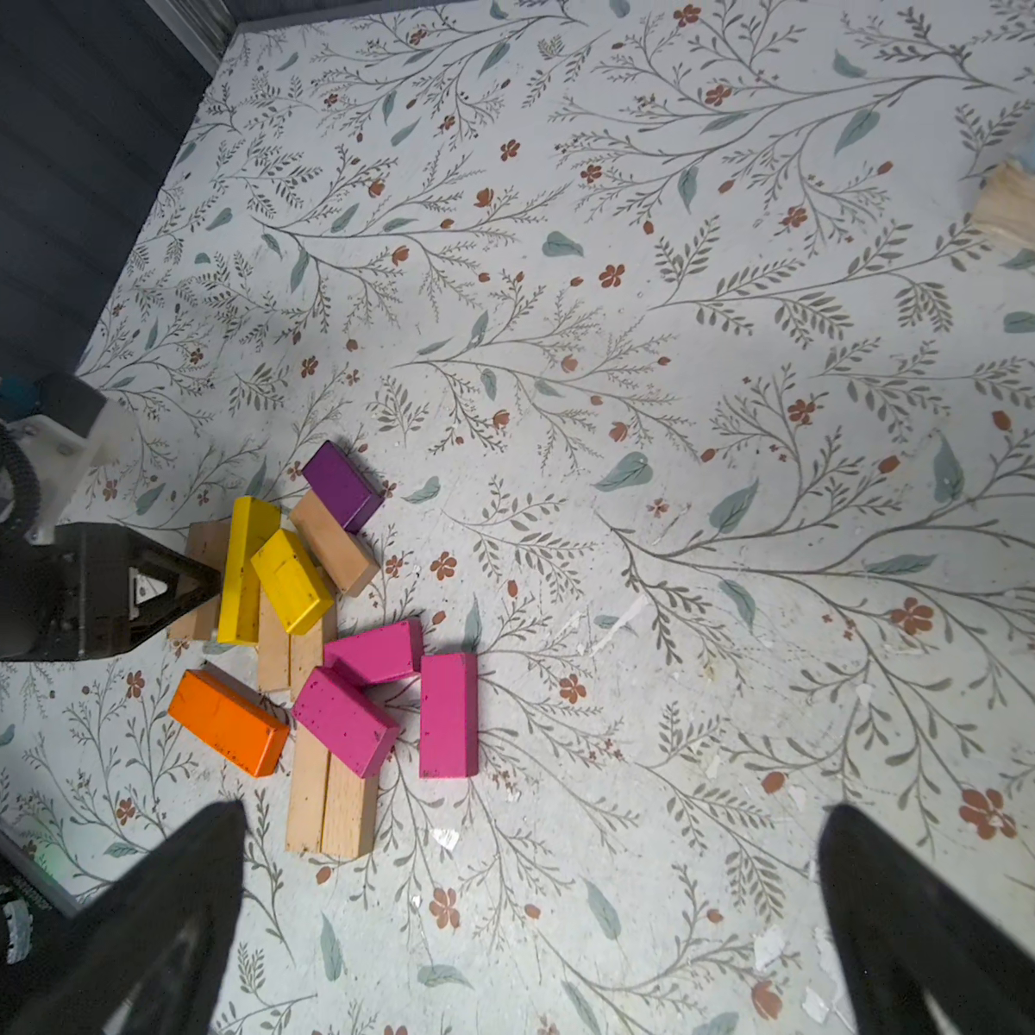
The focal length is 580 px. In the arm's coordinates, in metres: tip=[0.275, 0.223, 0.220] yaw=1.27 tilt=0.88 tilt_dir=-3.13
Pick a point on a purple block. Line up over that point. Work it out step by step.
Purple block: at (340, 486)
Going straight down, the gripper lands at: (688, 778)
Offset right in the image ~ -0.208 m
Offset up in the image ~ 0.161 m
Image right, in the arm's axes = (cos(yaw), sin(yaw)) = (cos(1.27), sin(1.27)) = (0.296, 0.955)
Image up, in the arm's axes = (-sin(yaw), cos(yaw)) = (-0.955, 0.296)
Move = offset right * image right + offset up * image up = -0.208 * (0.296, 0.955) + 0.161 * (-0.955, 0.296) = (-0.215, -0.151) m
Goal = tip + move = (0.275, 0.223) + (-0.215, -0.151) = (0.060, 0.072) m
Length of the move = sqrt((-0.215)**2 + (-0.151)**2) = 0.263 m
Lined up before moving (within 0.02 m)? 0.263 >= 0.02, so no
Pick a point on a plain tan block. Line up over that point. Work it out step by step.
Plain tan block: at (334, 548)
Going straight down, the gripper lands at: (688, 778)
Offset right in the image ~ -0.209 m
Offset up in the image ~ 0.123 m
Image right, in the arm's axes = (cos(yaw), sin(yaw)) = (cos(1.27), sin(1.27)) = (0.296, 0.955)
Image up, in the arm's axes = (-sin(yaw), cos(yaw)) = (-0.955, 0.296)
Move = offset right * image right + offset up * image up = -0.209 * (0.296, 0.955) + 0.123 * (-0.955, 0.296) = (-0.179, -0.163) m
Goal = tip + move = (0.275, 0.223) + (-0.179, -0.163) = (0.096, 0.060) m
Length of the move = sqrt((-0.179)**2 + (-0.163)**2) = 0.242 m
Lined up before moving (within 0.02 m)? 0.242 >= 0.02, so no
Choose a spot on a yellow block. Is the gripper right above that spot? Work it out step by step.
Yellow block: at (254, 526)
Going straight down, the gripper lands at: (688, 778)
Offset right in the image ~ -0.267 m
Offset up in the image ~ 0.139 m
Image right, in the arm's axes = (cos(yaw), sin(yaw)) = (cos(1.27), sin(1.27)) = (0.296, 0.955)
Image up, in the arm's axes = (-sin(yaw), cos(yaw)) = (-0.955, 0.296)
Move = offset right * image right + offset up * image up = -0.267 * (0.296, 0.955) + 0.139 * (-0.955, 0.296) = (-0.212, -0.214) m
Goal = tip + move = (0.275, 0.223) + (-0.212, -0.214) = (0.063, 0.009) m
Length of the move = sqrt((-0.212)**2 + (-0.214)**2) = 0.301 m
Lined up (within 0.02 m)? 0.301 >= 0.02, so no
